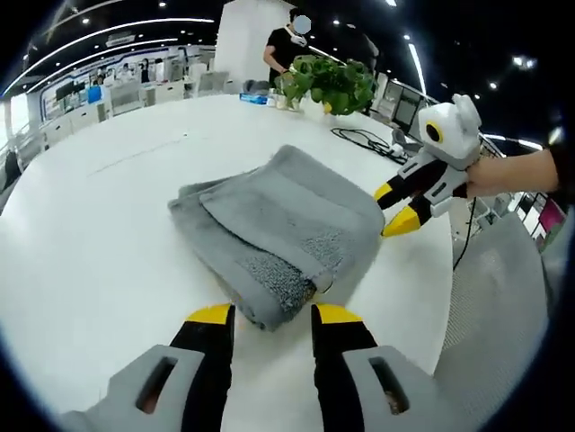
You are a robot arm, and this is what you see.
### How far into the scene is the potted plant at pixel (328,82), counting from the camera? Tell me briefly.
Its depth is about 0.529 m.

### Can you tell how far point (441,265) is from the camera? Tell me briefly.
0.224 m, roughly.

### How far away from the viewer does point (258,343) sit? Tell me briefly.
The depth is 0.124 m.

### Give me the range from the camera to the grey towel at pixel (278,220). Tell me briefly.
Depth: 0.159 m.

